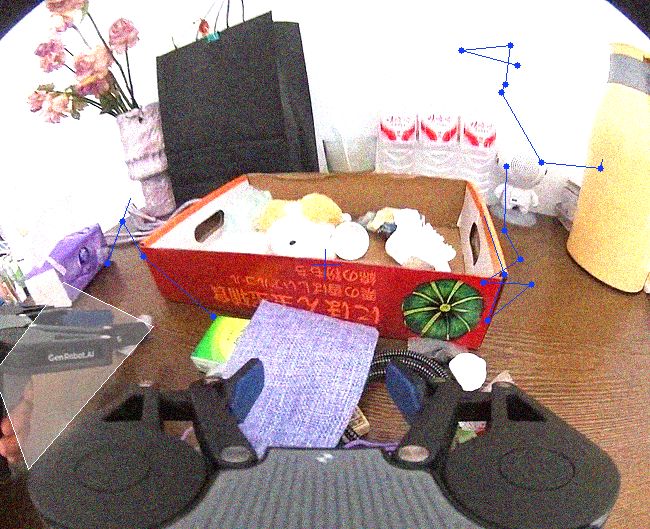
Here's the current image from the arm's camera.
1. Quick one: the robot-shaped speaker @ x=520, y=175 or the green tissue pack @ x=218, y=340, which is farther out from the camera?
Ranking the green tissue pack @ x=218, y=340 and the robot-shaped speaker @ x=520, y=175 by depth, the farther comes out as the robot-shaped speaker.
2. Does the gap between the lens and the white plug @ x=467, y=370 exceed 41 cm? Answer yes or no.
No.
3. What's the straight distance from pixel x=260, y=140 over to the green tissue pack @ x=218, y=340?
As the crow flies, pixel x=260, y=140 to the green tissue pack @ x=218, y=340 is 31.3 cm.
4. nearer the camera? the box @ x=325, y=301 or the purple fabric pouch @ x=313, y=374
Measured from the camera, the closer of the box @ x=325, y=301 and the purple fabric pouch @ x=313, y=374 is the purple fabric pouch.
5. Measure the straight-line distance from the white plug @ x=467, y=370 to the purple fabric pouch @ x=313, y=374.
The purple fabric pouch @ x=313, y=374 lies at a distance from the white plug @ x=467, y=370 of about 10.5 cm.
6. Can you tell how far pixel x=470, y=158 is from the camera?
The range from the camera to pixel x=470, y=158 is 37.7 cm.
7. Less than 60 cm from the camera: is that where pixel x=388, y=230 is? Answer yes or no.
Yes.
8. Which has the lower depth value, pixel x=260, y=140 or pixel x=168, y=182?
Of pixel x=260, y=140 and pixel x=168, y=182, nearest the camera position is pixel x=260, y=140.
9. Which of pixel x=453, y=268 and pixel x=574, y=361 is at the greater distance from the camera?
Between pixel x=453, y=268 and pixel x=574, y=361, the greater distance from the camera belongs to pixel x=453, y=268.
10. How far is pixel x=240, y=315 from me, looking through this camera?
The estimated depth of pixel x=240, y=315 from the camera is 27.2 cm.
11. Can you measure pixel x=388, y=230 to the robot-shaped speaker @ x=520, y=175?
The distance separating pixel x=388, y=230 and the robot-shaped speaker @ x=520, y=175 is roughly 23.2 cm.
